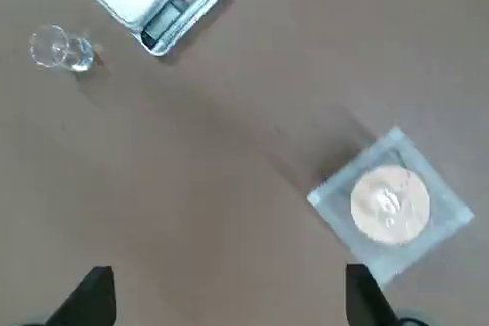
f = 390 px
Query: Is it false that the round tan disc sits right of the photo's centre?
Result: no
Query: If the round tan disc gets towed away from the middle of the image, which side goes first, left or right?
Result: right
